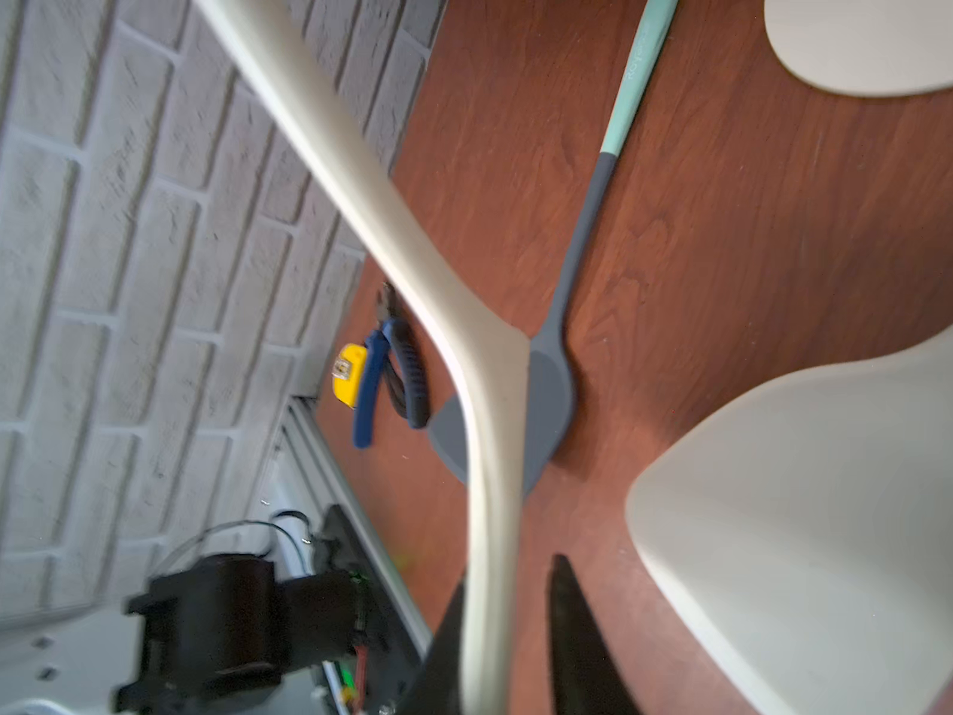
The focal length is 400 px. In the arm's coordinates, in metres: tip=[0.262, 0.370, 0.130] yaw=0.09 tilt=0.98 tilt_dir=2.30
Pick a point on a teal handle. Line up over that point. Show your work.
Teal handle: pixel (626, 115)
Going straight down, the gripper lands at: (649, 544)
Gap right in the image: about -0.015 m
Gap up in the image: about 0.213 m
Image right, in the arm's axes = (cos(yaw), sin(yaw)) = (cos(0.09), sin(0.09)) = (0.996, 0.090)
Image up, in the arm's axes = (-sin(yaw), cos(yaw)) = (-0.090, 0.996)
Move = gap right * image right + gap up * image up = -0.015 * (0.996, 0.090) + 0.213 * (-0.090, 0.996) = (-0.034, 0.211) m
Goal = tip + move = (0.262, 0.370) + (-0.034, 0.211) = (0.228, 0.581) m
Distance to move = sqrt((-0.034)^2 + 0.211^2) = 0.214 m
Lined up to begin with (within 0.02 m)? 0.214 >= 0.02, so no
